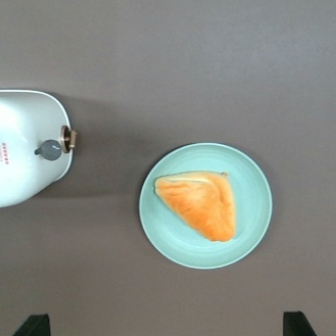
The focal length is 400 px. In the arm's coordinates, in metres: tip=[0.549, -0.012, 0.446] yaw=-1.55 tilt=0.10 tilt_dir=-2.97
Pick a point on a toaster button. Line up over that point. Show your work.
Toaster button: at (49, 149)
Where the gripper would land: (185, 143)
Offset right in the picture ~ -0.152 m
Offset up in the picture ~ 0.018 m
Picture right, in the arm's axes = (cos(yaw), sin(yaw)) = (cos(-1.55), sin(-1.55)) = (0.021, -1.000)
Picture up, in the arm's axes = (-sin(yaw), cos(yaw)) = (1.000, 0.021)
Move = offset right * picture right + offset up * picture up = -0.152 * (0.021, -1.000) + 0.018 * (1.000, 0.021) = (0.015, 0.152) m
Target = tip + move = (0.549, -0.012) + (0.015, 0.152) = (0.564, 0.140) m
Length of the move = sqrt(0.015**2 + 0.152**2) = 0.153 m
Lined up already (within 0.02 m)? 0.153 >= 0.02, so no
